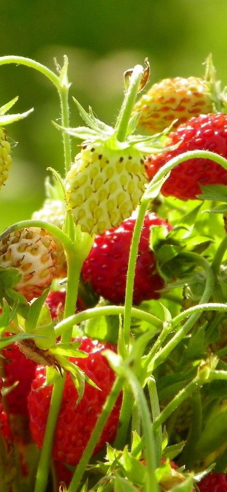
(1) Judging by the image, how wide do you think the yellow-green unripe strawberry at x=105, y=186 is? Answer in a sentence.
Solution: The estimated width of the yellow-green unripe strawberry at x=105, y=186 is 1.1 centimeters.
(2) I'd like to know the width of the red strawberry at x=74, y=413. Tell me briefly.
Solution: Width-wise, the red strawberry at x=74, y=413 comes in at 1.5 centimeters.
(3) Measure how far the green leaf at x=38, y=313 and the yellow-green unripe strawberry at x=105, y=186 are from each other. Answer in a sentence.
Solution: The segment joining the green leaf at x=38, y=313 and the yellow-green unripe strawberry at x=105, y=186 has a length of 2.4 centimeters.
